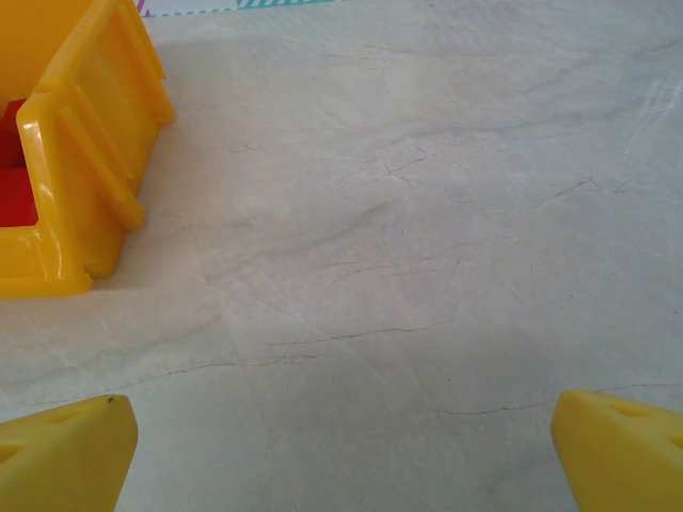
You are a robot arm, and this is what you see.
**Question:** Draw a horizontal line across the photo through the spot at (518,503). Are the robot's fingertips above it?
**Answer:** yes

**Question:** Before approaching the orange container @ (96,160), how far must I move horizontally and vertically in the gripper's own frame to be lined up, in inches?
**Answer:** 4.0 in left, then 1.3 in up

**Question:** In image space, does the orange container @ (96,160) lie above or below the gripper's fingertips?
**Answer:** above

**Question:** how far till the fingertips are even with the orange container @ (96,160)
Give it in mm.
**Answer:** about 106 mm

